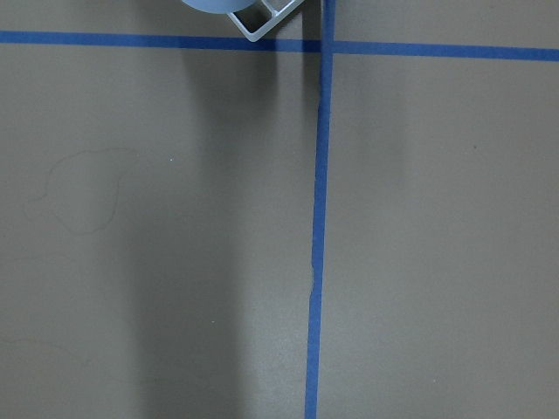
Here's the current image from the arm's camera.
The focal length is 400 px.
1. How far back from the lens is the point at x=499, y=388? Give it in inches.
Around 14 in
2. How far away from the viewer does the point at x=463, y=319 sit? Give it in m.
Around 0.34 m
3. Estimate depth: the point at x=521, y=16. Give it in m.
Around 0.33 m
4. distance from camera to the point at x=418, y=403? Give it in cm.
Around 34 cm
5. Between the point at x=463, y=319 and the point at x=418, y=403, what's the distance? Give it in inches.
Around 3 in
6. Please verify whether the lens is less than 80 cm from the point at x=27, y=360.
Yes
